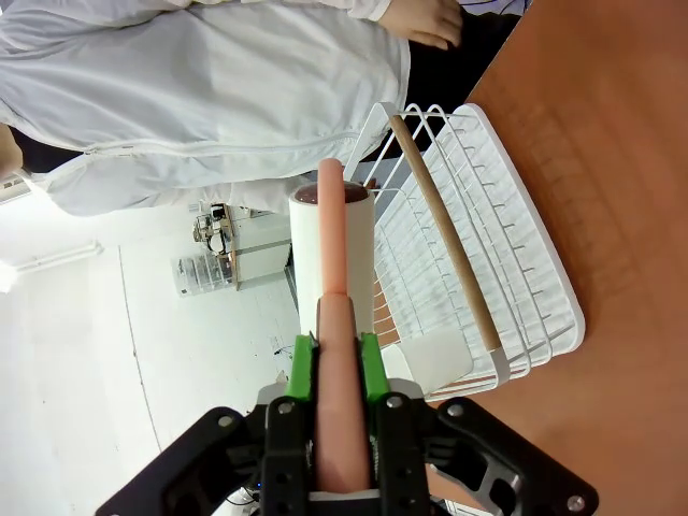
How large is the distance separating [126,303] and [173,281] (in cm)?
71.7

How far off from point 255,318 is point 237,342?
0.410 m

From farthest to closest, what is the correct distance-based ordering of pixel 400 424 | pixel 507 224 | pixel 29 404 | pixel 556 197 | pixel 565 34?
1. pixel 29 404
2. pixel 507 224
3. pixel 556 197
4. pixel 565 34
5. pixel 400 424

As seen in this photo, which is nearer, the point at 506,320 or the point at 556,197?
the point at 556,197

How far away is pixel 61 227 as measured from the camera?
13.045ft

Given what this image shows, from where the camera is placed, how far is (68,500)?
3286mm

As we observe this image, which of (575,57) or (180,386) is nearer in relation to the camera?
(575,57)

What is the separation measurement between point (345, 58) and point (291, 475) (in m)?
0.521

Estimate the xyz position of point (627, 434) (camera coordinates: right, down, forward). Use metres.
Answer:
(0.299, 0.179, 0.306)

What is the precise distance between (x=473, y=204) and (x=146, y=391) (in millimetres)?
4819

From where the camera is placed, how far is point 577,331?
339 millimetres

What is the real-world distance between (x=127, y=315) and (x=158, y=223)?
1.289 meters

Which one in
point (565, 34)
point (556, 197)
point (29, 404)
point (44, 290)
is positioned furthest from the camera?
point (44, 290)

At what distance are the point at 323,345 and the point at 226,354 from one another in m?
4.960

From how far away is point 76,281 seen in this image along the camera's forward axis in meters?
4.347

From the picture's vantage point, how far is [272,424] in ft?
0.330

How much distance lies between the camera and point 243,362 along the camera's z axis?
188.14 inches

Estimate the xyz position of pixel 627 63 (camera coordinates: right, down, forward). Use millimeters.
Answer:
(241, -172, 237)

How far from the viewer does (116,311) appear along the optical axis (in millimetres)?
4415

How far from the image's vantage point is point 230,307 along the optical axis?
4.996 metres

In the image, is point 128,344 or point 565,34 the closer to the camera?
point 565,34

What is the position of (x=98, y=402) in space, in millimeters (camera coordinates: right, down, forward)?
(-3040, 1693, 3918)

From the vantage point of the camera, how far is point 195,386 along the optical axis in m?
4.435
